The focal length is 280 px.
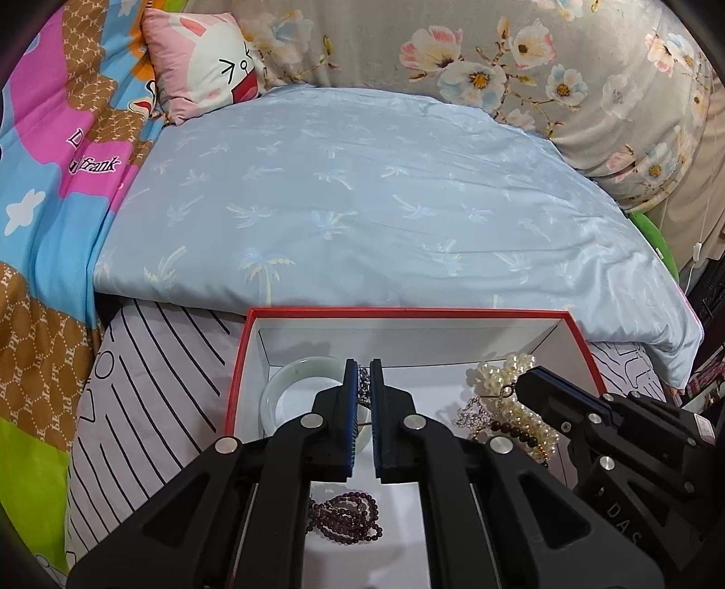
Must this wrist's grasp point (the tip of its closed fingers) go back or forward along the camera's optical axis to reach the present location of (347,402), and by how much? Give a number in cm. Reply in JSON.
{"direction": "back", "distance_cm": 4.2}

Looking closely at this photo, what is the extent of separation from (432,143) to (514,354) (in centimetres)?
44.0

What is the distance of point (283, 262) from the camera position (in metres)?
0.206

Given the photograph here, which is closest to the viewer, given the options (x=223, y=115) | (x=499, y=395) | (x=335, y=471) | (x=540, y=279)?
(x=335, y=471)

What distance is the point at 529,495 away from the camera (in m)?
0.047

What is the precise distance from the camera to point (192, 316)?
198mm

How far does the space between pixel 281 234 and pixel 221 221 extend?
0.206 feet

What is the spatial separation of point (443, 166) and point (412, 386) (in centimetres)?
34.6

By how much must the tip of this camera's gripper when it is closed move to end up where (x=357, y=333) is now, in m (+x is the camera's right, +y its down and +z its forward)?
(-0.003, -0.012, 0.034)

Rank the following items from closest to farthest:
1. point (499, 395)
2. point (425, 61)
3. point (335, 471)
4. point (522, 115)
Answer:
point (335, 471), point (499, 395), point (425, 61), point (522, 115)

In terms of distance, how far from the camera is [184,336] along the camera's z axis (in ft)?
0.609

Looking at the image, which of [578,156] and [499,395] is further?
[578,156]

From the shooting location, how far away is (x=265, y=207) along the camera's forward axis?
24.7cm

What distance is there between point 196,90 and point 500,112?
91.5 centimetres

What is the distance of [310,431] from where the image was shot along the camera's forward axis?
0.074 metres

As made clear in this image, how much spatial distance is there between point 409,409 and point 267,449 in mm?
47

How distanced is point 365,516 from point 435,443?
108 millimetres

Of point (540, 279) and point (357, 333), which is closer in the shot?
point (357, 333)

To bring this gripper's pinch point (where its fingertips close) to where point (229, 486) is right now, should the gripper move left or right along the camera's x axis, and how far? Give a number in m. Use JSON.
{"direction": "left", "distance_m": 0.033}

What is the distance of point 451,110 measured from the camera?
67.3 centimetres

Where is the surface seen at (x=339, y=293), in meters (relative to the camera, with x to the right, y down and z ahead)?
(-0.016, 0.000, 0.196)

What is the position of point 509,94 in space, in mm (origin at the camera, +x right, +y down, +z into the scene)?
(484, -657, 647)

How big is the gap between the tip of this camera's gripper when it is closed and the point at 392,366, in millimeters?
71

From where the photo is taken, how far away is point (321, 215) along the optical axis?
0.251 m

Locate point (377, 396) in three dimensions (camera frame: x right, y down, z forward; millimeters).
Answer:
(5, 35, 92)

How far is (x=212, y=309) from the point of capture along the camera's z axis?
19.2 cm

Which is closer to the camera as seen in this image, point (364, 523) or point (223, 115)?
point (364, 523)
